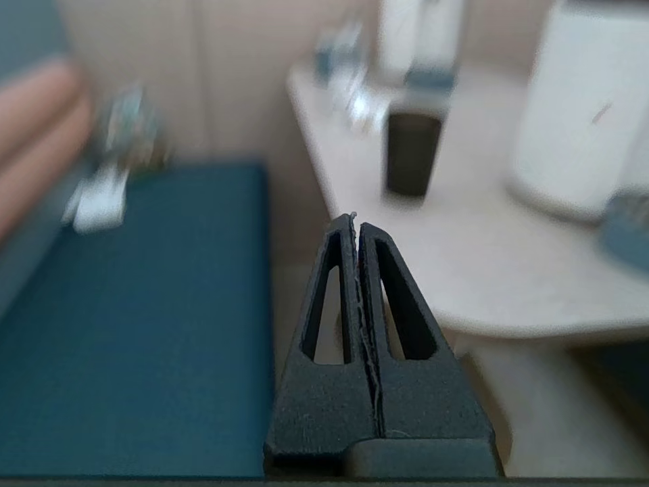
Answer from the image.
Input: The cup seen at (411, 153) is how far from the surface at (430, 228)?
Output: approx. 98 mm
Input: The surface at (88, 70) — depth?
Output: approx. 1312 mm
